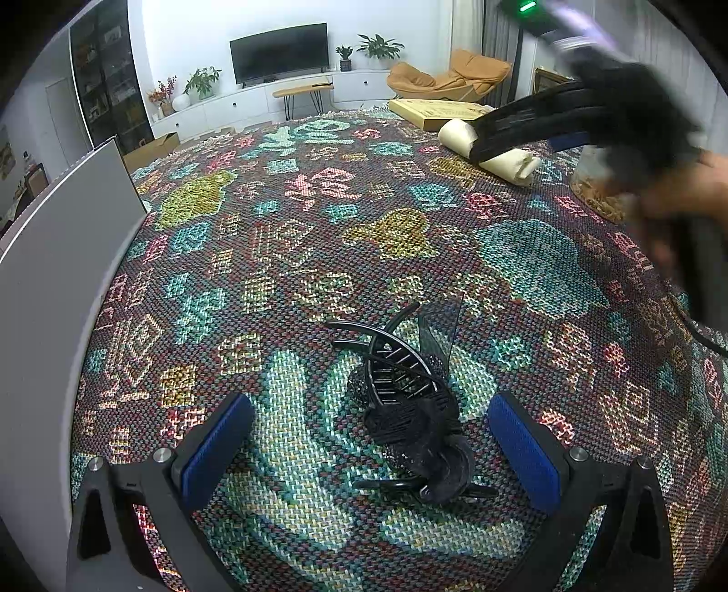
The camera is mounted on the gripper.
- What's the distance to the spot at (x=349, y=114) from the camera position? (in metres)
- 0.356 m
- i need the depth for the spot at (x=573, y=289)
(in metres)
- 0.146 m
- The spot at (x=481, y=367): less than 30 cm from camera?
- Yes
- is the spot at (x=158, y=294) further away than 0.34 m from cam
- No
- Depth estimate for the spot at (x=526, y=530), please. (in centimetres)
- 7.4 cm
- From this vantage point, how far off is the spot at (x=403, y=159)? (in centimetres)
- 24.6 cm
